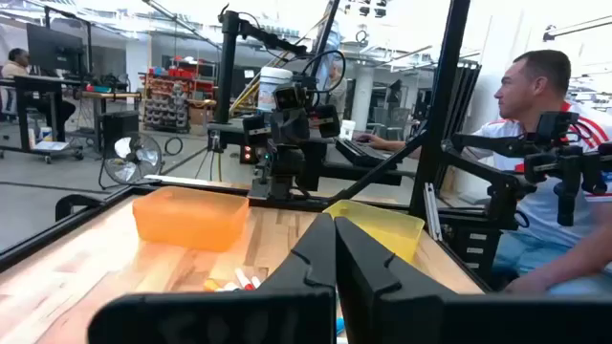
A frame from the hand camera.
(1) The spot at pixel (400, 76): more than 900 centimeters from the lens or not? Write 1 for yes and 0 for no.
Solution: 0
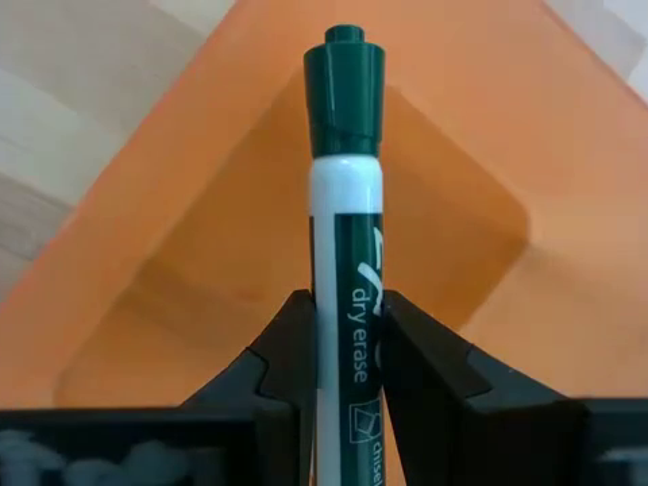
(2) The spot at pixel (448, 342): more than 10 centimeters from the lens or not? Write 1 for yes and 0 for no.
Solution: 0
